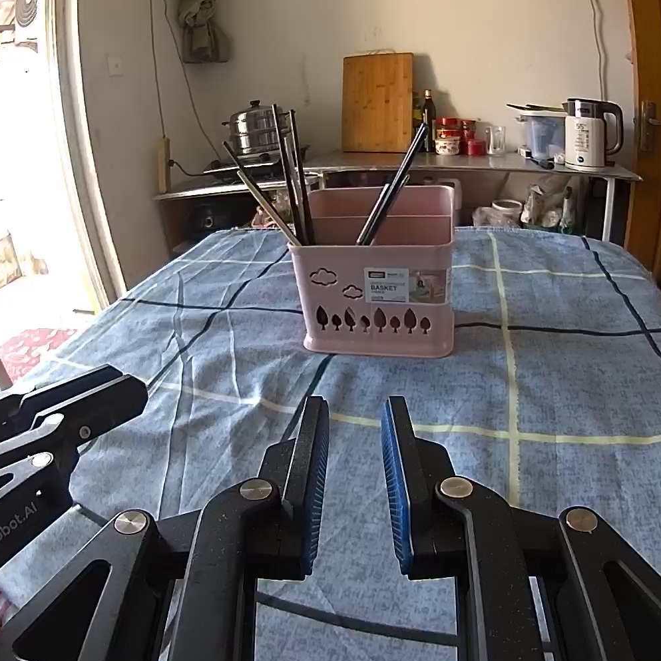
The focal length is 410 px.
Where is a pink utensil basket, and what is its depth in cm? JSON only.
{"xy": [381, 297], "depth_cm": 36.5}
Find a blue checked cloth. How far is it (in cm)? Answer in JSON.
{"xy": [574, 390], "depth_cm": 30.1}
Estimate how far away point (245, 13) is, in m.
1.536
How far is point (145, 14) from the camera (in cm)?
123.8
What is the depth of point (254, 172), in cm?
147.6
